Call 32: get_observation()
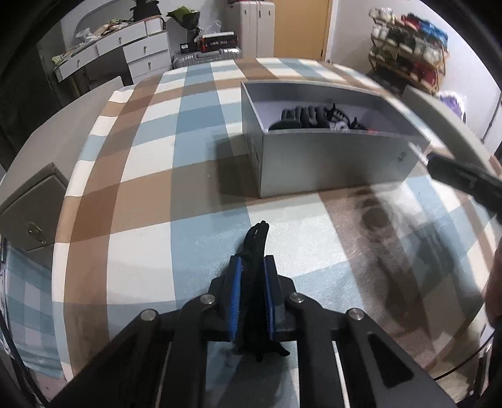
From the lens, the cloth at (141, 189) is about 16.7 cm away.
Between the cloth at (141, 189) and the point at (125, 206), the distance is 2.4 cm.
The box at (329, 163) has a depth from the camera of 13.6 cm.
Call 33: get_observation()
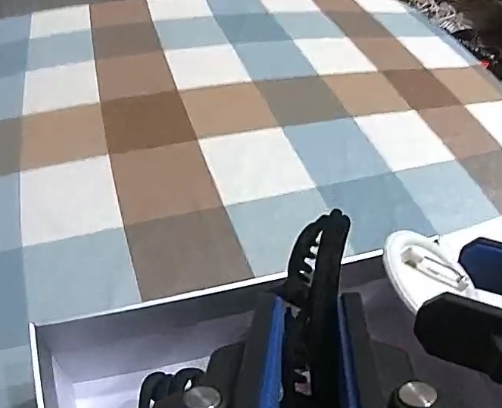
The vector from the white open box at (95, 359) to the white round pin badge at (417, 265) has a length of 14.0 cm.
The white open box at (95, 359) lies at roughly 18.9 cm from the camera.
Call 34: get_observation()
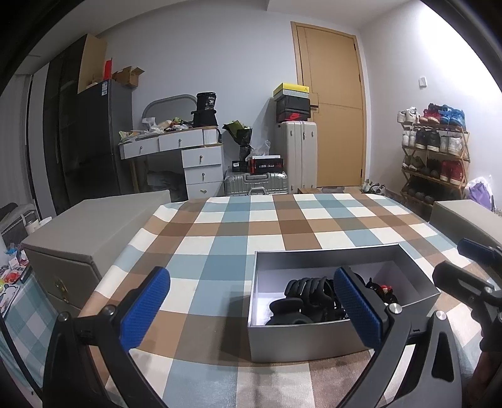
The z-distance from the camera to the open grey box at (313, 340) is 11.9 cm.
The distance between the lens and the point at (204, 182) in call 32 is 16.9 cm.
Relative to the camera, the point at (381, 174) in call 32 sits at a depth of 15.7 cm.
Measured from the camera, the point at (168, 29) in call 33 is 43.2 cm away.
